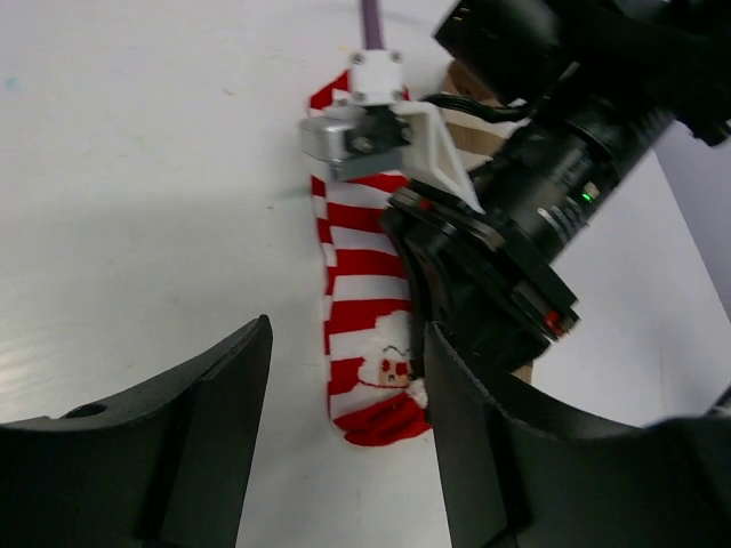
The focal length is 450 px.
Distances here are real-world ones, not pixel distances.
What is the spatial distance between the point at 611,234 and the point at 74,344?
486mm

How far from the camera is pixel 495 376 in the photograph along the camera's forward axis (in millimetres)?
96

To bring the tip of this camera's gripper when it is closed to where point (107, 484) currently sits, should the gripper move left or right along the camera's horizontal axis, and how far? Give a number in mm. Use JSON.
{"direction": "left", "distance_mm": 28}

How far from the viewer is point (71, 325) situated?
186 millimetres

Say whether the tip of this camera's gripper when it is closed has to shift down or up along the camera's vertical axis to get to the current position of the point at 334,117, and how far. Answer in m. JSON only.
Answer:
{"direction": "up", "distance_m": 0.081}

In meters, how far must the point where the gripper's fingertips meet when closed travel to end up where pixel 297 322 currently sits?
0.10

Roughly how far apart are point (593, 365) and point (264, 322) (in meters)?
0.34

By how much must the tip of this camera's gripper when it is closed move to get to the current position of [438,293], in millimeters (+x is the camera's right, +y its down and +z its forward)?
(42, -9, 67)

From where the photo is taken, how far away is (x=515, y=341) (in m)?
0.23

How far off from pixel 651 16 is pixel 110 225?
0.25m

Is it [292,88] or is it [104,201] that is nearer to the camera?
[104,201]

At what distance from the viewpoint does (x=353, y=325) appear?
25.7cm

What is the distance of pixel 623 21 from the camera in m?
0.18

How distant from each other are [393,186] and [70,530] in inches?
10.59

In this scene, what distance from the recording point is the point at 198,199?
233 mm

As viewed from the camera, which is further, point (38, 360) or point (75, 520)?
point (38, 360)

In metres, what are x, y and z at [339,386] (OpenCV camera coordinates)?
(-0.013, 0.060, 0.245)

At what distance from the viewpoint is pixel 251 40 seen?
0.28 metres

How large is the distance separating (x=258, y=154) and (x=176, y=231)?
0.229 ft

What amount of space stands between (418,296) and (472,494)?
0.16 m

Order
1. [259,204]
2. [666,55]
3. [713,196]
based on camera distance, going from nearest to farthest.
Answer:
1. [666,55]
2. [259,204]
3. [713,196]

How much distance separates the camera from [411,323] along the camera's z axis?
27.0 cm

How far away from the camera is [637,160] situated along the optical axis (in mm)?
208

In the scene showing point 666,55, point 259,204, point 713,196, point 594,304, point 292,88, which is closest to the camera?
point 666,55

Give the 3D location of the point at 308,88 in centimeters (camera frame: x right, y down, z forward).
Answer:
(-3.7, -12.6, 29.6)

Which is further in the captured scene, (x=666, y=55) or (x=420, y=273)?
(x=420, y=273)

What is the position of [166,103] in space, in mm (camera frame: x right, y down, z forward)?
(-106, -93, 238)
